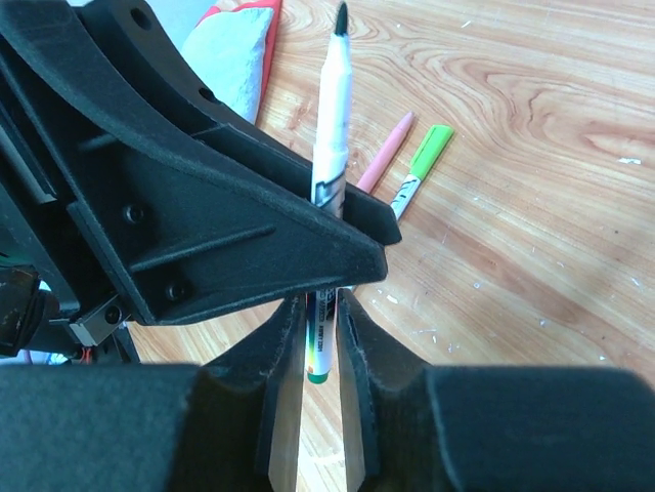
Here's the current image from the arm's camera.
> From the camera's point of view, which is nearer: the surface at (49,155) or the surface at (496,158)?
the surface at (49,155)
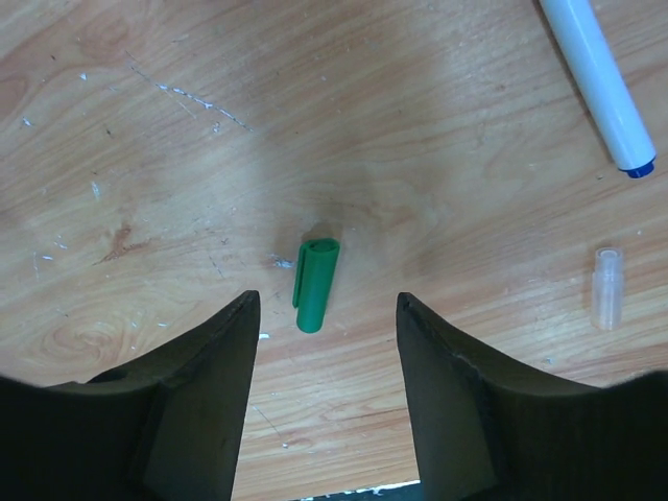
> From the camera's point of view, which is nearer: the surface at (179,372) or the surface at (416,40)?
the surface at (179,372)
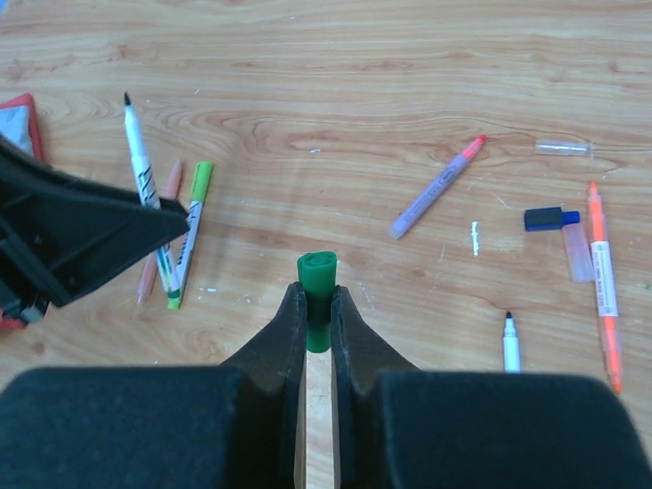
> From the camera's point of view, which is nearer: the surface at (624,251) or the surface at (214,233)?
the surface at (624,251)
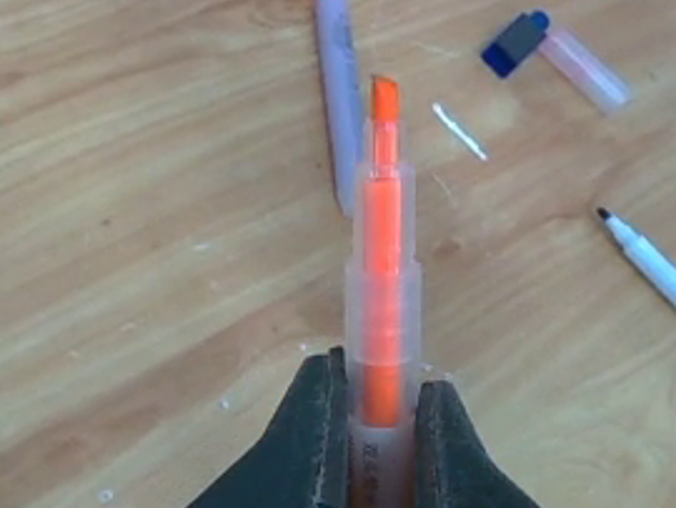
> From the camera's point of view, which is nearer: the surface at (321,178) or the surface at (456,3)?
the surface at (321,178)
